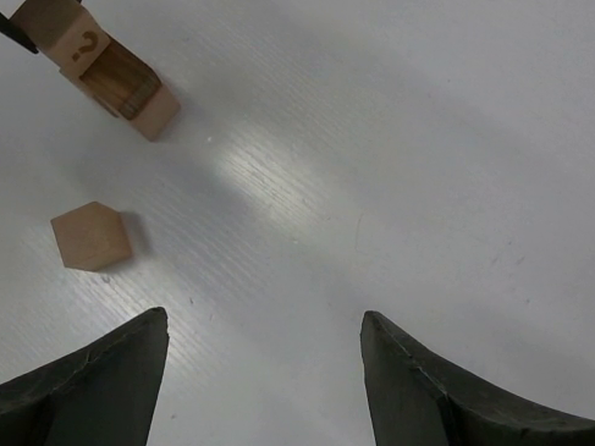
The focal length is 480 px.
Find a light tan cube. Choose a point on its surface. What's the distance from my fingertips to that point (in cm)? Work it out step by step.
Where the fingertips would meet: at (262, 321), depth ≈ 14.9 cm
Light tan cube: at (62, 28), depth ≈ 23.5 cm
Ahead = object depth - fingertip depth = 23.5 - 14.9 = 8.6 cm
Right of the fingertips ≈ -10.2 cm
Down from the fingertips ≈ -13.3 cm
Straight-line distance = √(ahead² + right² + down²) = √(8.6² + (-10.2)² + (-13.3)²) = 18.8 cm
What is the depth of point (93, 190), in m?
0.304
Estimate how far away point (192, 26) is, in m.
0.309
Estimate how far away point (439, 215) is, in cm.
27.7
